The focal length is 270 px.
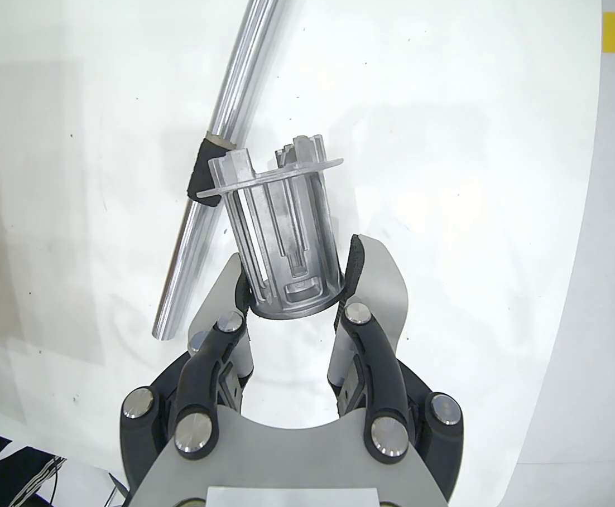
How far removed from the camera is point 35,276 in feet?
0.657

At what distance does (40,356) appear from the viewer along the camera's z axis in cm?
22.5

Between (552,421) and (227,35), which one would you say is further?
(552,421)

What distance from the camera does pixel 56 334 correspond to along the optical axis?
21.4cm

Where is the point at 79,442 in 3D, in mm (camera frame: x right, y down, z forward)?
(-233, 193, 251)

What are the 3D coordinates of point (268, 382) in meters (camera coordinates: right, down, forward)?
(-0.030, 0.092, 0.188)

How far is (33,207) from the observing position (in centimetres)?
18.3

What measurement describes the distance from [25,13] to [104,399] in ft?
0.980

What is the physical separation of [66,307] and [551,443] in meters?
1.341

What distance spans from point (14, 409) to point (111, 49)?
0.364m

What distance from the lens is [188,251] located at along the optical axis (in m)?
0.157

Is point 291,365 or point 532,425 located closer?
point 291,365

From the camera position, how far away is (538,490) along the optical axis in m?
0.896

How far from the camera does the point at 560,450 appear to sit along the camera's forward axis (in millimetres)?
844

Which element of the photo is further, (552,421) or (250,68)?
(552,421)

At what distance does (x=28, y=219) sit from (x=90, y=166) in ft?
0.249

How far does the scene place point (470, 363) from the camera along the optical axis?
0.550 feet

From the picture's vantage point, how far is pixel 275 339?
17.8 cm

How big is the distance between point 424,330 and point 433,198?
8.1cm

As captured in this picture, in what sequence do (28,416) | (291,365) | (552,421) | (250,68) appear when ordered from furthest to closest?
(552,421) > (28,416) > (291,365) > (250,68)

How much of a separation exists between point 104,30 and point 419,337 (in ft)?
0.870

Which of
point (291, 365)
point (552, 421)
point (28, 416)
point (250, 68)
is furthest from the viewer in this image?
point (552, 421)

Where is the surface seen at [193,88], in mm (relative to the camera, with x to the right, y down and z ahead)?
(-65, -92, 146)
